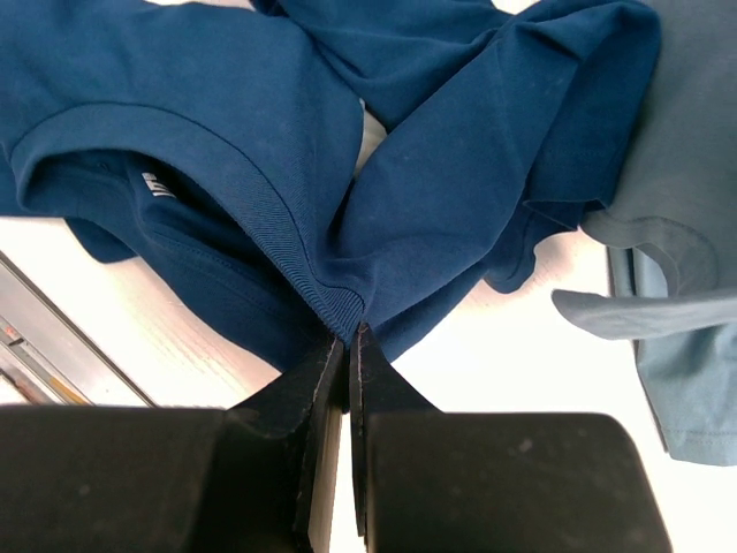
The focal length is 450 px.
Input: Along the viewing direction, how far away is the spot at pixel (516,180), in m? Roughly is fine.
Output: Approximately 0.20m.
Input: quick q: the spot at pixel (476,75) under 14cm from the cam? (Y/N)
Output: N
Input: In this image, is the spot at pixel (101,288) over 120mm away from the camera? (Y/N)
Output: Y
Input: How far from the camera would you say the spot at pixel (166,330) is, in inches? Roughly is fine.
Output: Estimated at 10in.
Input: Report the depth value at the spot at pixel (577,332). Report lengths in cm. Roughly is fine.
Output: Maybe 31cm.
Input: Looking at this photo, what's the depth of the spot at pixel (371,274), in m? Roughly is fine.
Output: Close to 0.17m.
